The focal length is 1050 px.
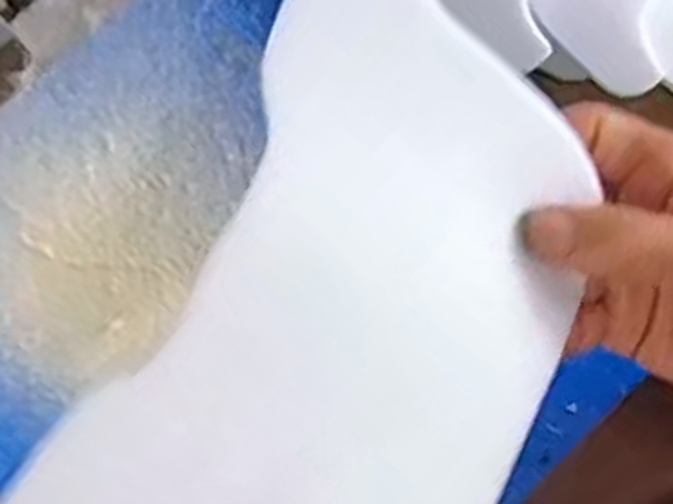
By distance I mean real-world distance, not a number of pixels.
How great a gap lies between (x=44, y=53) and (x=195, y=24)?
82mm

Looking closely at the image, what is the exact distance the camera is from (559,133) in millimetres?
340

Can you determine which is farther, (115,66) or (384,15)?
(115,66)

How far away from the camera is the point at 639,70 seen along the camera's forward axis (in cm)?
50.5

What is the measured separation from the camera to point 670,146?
1.144ft

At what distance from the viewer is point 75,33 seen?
0.591 m

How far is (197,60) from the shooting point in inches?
22.30

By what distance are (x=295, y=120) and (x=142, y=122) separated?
0.250 m

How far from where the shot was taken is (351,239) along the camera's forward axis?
0.335 metres

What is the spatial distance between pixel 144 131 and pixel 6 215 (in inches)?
3.13

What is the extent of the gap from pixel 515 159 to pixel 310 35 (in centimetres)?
7.5

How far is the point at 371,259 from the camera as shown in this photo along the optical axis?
33.6cm

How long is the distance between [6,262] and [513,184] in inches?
12.02

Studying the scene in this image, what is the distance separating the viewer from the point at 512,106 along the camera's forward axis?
33.6cm

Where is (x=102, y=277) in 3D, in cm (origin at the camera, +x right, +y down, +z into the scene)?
(-11.3, 1.3, 54.4)

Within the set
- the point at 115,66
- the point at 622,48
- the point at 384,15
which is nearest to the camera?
the point at 384,15

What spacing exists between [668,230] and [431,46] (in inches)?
3.71

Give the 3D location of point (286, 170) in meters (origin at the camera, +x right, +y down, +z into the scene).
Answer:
(-0.014, -0.025, 0.332)

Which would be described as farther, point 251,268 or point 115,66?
point 115,66

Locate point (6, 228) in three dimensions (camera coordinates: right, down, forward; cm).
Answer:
(-16.1, -1.1, 55.7)

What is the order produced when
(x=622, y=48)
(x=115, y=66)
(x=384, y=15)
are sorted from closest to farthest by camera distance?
(x=384, y=15) < (x=622, y=48) < (x=115, y=66)

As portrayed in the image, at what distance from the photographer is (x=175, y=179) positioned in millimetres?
551
